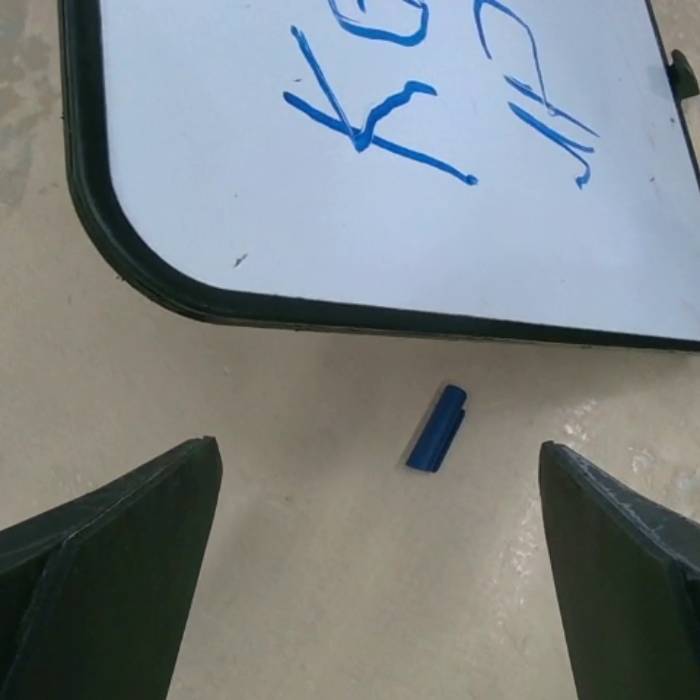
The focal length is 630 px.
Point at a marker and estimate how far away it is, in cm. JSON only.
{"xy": [428, 455], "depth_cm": 27.6}
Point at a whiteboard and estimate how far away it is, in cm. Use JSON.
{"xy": [388, 153], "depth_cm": 15.7}
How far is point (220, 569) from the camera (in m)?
0.257
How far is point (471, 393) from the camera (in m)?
0.294
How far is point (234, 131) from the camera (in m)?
0.125
